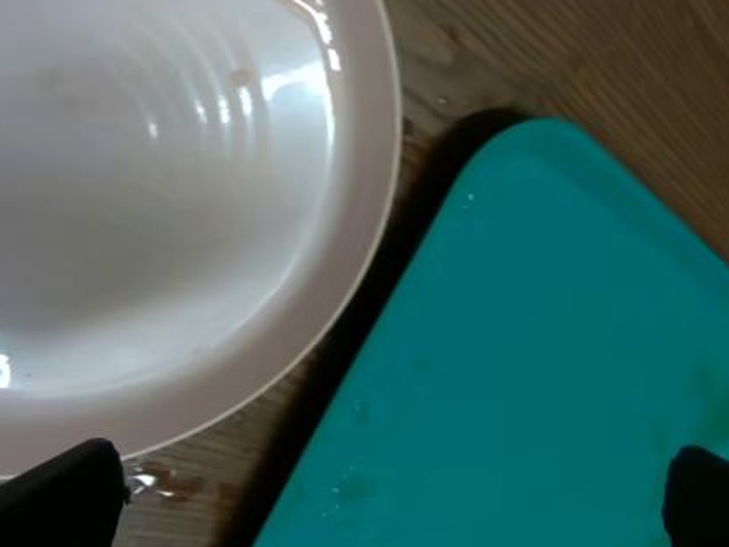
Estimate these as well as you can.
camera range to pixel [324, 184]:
7.7 inches.
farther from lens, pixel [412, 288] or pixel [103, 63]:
Pixel [412, 288].
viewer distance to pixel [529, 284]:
10.4 inches.
